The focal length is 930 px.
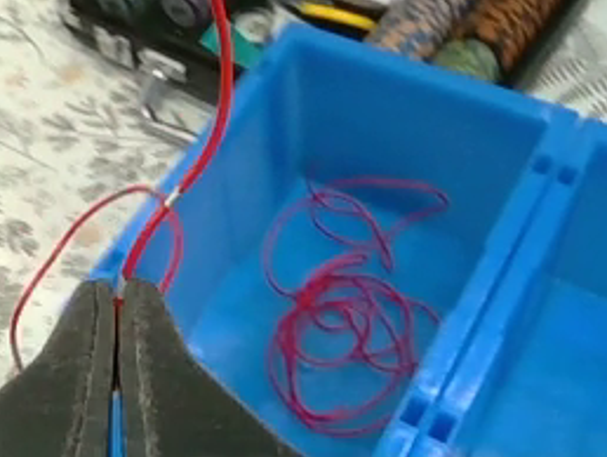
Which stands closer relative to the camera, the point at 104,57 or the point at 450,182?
the point at 450,182

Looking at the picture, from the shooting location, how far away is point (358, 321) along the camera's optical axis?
0.51 metres

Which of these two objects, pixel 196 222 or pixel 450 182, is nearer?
pixel 196 222

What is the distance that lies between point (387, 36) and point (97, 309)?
48.0 cm

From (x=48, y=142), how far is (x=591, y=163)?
12.94 inches

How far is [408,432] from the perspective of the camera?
357 millimetres

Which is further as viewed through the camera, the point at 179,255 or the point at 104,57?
the point at 104,57

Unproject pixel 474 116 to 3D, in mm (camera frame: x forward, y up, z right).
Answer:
(462, 54, 79)

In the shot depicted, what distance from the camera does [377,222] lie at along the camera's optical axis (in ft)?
1.79

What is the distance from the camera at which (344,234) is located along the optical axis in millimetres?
541

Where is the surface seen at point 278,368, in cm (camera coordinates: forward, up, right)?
(49.3, -7.3, -1.4)

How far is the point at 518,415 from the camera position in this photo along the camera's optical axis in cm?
48.1

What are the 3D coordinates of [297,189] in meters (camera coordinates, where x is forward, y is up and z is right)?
(0.558, 0.023, -0.005)

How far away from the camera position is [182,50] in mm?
585

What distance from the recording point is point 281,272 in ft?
1.73

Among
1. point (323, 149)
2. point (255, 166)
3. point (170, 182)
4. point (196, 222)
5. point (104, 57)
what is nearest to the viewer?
point (170, 182)

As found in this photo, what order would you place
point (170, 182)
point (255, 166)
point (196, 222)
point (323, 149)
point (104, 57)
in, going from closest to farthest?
point (170, 182), point (196, 222), point (255, 166), point (323, 149), point (104, 57)

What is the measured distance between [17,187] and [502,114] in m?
0.30

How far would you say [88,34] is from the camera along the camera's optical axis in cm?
61.7

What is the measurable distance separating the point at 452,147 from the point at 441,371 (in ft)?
0.49

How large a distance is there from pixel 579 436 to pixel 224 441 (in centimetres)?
42.2

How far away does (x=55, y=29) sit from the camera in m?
0.65

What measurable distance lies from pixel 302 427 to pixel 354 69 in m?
0.18
